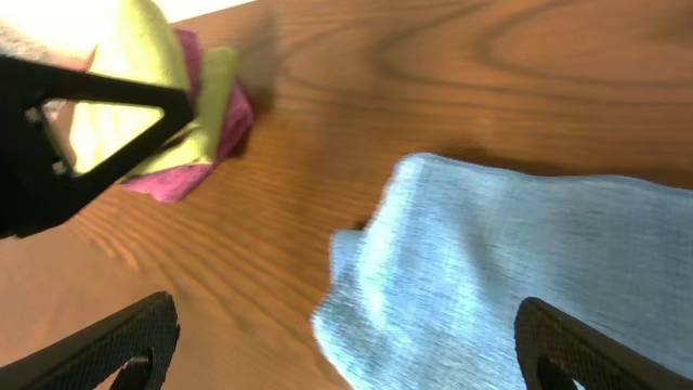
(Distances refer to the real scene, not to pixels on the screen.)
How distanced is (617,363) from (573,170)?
15.7 centimetres

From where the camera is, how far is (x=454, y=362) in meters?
0.160

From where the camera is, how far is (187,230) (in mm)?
349

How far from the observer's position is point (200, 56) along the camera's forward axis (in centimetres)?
35.0

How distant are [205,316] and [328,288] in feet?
0.410

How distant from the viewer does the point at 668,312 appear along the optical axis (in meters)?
0.136

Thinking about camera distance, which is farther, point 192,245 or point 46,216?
point 192,245

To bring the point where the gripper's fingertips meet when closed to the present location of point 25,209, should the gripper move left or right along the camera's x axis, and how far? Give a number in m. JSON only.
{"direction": "left", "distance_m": 0.116}

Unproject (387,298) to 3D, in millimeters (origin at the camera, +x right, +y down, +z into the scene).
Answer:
(22, 54, 181)

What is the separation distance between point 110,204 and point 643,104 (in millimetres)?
537

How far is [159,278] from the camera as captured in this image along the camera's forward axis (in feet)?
1.136

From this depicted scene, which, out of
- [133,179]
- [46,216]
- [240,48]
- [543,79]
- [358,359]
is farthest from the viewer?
[240,48]

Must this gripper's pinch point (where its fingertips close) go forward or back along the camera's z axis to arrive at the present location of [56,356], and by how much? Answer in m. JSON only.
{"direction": "back", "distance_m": 0.034}

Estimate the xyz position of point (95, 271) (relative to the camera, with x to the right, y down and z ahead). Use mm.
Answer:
(-295, 93, 415)

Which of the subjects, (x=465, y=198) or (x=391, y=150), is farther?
(x=391, y=150)

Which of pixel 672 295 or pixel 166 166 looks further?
pixel 166 166

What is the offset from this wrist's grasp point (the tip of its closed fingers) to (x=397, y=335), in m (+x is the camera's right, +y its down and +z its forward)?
(0.027, 0.036, 0.080)

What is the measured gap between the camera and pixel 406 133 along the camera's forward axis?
254 millimetres

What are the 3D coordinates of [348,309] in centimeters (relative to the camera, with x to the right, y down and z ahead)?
(0.3, 6.2, 19.0)

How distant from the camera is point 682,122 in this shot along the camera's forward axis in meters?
0.172

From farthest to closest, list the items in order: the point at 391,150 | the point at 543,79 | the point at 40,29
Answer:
the point at 40,29 > the point at 391,150 > the point at 543,79

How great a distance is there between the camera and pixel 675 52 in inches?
7.24

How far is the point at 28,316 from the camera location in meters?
0.466

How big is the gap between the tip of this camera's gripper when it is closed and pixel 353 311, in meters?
0.098

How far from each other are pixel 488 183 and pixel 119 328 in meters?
0.167

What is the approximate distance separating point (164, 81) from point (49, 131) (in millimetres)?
170

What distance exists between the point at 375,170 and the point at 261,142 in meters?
0.133
